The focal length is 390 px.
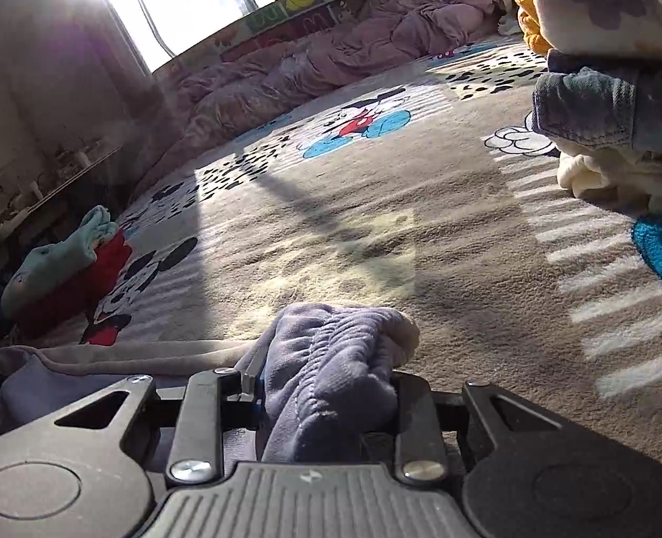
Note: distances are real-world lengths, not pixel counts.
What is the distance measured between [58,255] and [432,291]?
20.34 inches

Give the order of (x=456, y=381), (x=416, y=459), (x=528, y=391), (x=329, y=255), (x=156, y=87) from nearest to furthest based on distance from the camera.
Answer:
(x=416, y=459)
(x=528, y=391)
(x=456, y=381)
(x=329, y=255)
(x=156, y=87)

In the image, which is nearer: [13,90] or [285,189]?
[285,189]

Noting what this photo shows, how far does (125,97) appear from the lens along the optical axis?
1.693 meters

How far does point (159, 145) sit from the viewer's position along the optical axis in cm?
152.0

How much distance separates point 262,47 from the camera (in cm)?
149.7

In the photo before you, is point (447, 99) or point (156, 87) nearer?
point (447, 99)

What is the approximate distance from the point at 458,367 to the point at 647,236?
0.141 m

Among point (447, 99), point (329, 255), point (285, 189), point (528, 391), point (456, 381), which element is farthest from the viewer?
point (447, 99)

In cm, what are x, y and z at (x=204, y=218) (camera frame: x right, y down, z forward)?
(-19.0, -7.6, 57.2)

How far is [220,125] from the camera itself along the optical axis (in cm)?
133.3

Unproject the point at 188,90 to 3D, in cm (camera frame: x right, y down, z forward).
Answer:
(-59.6, -75.6, 147.4)

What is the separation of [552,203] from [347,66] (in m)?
1.149

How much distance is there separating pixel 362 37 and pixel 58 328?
4.228ft

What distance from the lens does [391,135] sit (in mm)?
516

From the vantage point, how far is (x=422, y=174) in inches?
14.50

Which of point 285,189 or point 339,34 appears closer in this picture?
point 285,189

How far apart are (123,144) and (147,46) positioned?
1.776 feet

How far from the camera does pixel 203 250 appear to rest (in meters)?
0.450

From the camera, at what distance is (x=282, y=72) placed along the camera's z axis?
1.308 m

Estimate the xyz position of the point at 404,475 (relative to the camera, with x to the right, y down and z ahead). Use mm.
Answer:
(12, 33, 57)

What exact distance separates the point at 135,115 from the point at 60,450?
2.103 meters

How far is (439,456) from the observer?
62 millimetres
